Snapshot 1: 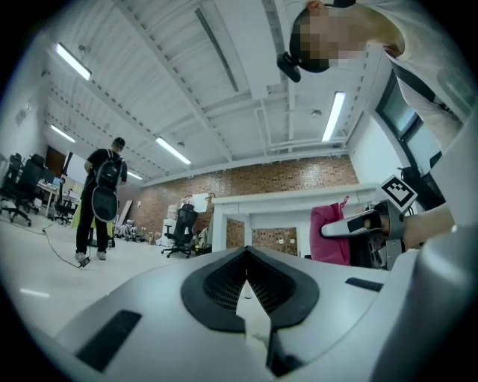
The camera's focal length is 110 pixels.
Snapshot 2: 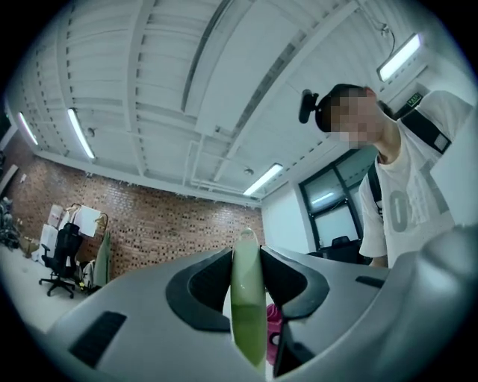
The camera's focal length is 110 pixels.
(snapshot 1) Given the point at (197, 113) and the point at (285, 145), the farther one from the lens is the point at (285, 145).
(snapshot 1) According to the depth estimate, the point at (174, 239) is 7 ft from the camera.
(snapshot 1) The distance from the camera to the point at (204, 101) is 6 ft.
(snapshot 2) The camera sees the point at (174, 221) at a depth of 7 ft.
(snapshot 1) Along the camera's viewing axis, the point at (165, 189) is 13 ft out.
